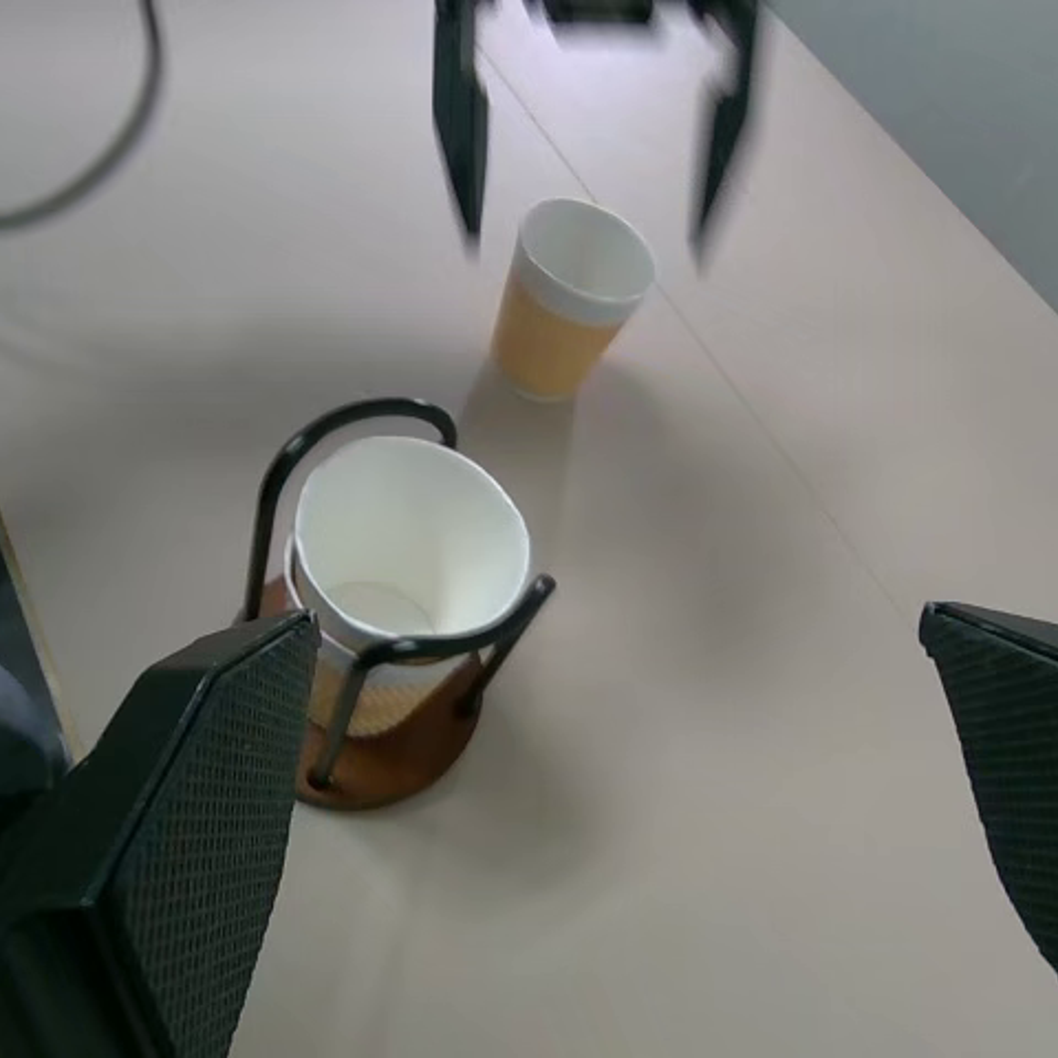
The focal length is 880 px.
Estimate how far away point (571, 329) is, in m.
0.432
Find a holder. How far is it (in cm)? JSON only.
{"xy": [344, 772], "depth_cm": 33.1}
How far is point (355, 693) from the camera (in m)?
0.263
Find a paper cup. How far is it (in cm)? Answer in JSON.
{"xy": [585, 270], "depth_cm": 46.2}
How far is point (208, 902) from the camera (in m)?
0.070
